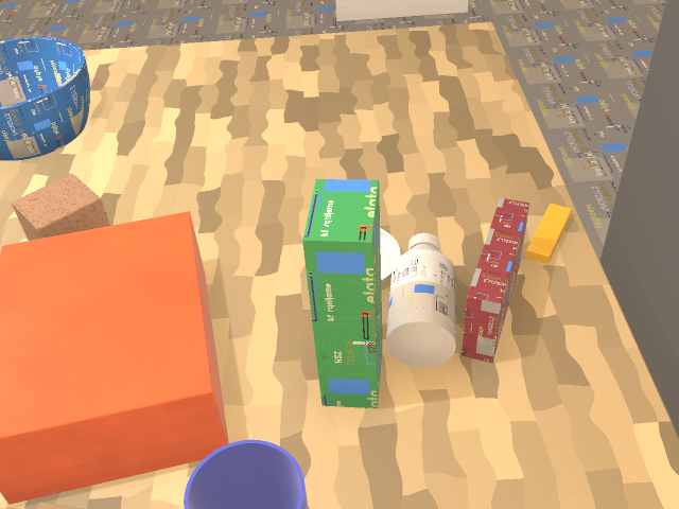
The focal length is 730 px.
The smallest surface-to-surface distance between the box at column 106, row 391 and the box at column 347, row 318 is 79 mm.
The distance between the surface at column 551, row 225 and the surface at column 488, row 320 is 189 mm.
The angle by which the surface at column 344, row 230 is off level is 0 deg.
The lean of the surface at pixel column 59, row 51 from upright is 5 deg.
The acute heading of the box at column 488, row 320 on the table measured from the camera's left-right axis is 69 deg.
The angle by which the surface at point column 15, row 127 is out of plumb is 9 deg.
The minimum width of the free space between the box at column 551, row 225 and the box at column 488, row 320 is 8 mm.
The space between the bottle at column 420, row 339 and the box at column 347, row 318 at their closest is 4 mm.
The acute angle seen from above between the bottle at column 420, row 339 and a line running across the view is 84 deg.
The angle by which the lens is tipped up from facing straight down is 48 deg.
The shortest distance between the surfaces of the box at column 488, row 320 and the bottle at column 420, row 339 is 6 mm.
